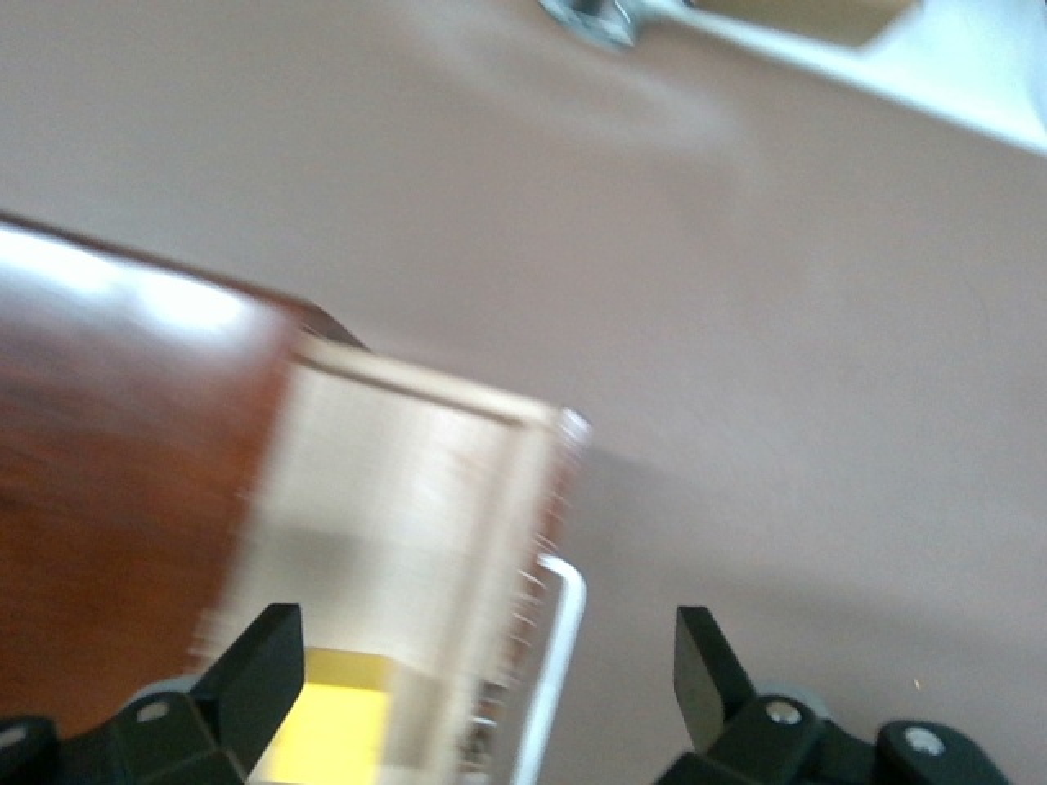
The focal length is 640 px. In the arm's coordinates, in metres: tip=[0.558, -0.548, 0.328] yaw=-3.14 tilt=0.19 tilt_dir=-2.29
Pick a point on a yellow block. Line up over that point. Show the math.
Yellow block: at (329, 736)
Going straight down, the gripper lands at: (467, 528)
Gap right in the picture ≈ -0.071 m
Gap up in the picture ≈ -0.095 m
Picture right, in the arm's axes = (cos(yaw), sin(yaw)) = (cos(-3.14), sin(-3.14)) = (-1.000, -0.002)
Picture up, in the arm's axes = (-sin(yaw), cos(yaw)) = (0.002, -1.000)
Move = gap right × picture right + gap up × picture up = -0.071 × (-1.000, -0.002) + (-0.095) × (0.002, -1.000) = (0.071, 0.095) m
Goal = tip + move = (0.558, -0.548) + (0.071, 0.095) = (0.629, -0.453) m
Distance to move = √(0.071² + 0.095²) = 0.119 m
Lined up before moving (within 0.02 m)? 0.119 ≥ 0.02, so no
